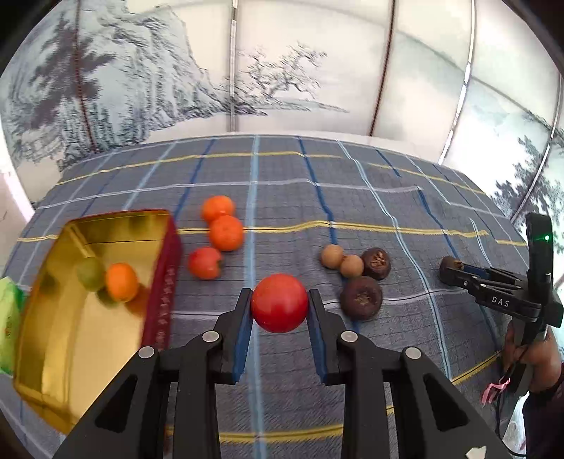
If the red tomato seen at <279, 302> were turned to face toward the green fruit seen at <97, 276>, which way would it face in the image, left or right? Answer in JSON.
Answer:
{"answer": "left"}
If pixel size alone were used to judge real size, would that method overestimate or underestimate the orange seen at <226, 230> relative to the red tomato seen at <279, 302>? Answer in JSON.
Answer:
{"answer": "underestimate"}
Suppose the orange seen at <226, 230> and the red tomato seen at <279, 302> traded spots. Would the orange seen at <226, 230> then be farther from the camera than the red tomato seen at <279, 302>? Answer in JSON.
Answer:
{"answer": "no"}
If a robot used the green fruit seen at <97, 276>'s position as its estimate of where the orange seen at <226, 230> is, which way would that estimate be off in the image, right or left? Answer in JSON.
Answer:
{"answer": "left"}
